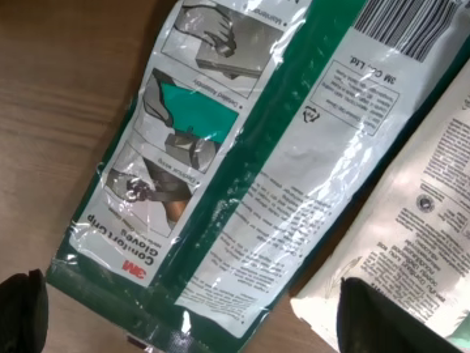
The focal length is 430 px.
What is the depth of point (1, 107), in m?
0.290
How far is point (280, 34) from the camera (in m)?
0.200
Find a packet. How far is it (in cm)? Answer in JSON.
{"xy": [340, 8], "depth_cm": 18.7}
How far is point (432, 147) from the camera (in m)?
0.187
